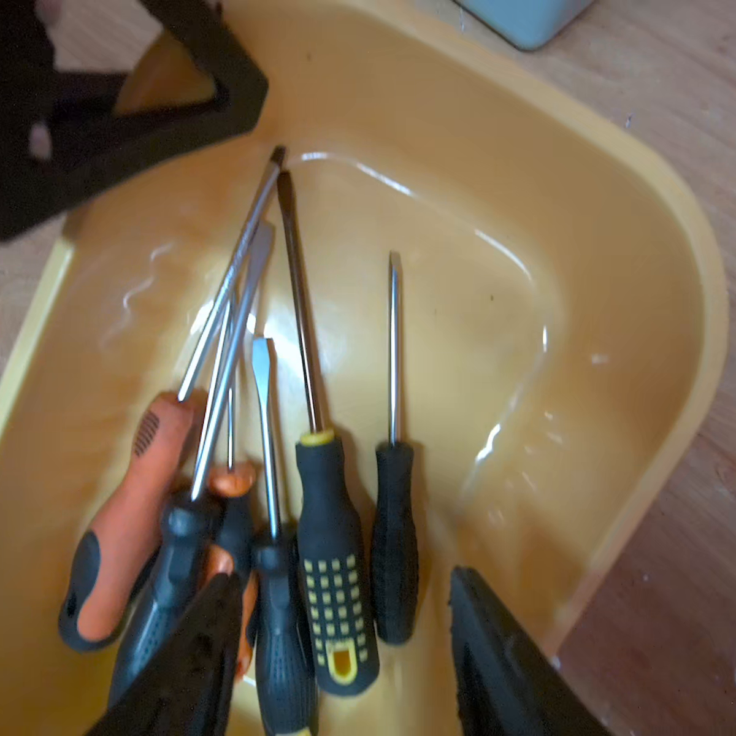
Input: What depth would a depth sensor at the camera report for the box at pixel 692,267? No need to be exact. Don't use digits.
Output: ninety-eight millimetres
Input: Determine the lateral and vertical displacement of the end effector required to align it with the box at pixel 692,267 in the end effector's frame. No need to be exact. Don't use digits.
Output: eighty-two millimetres right / sixty-three millimetres up
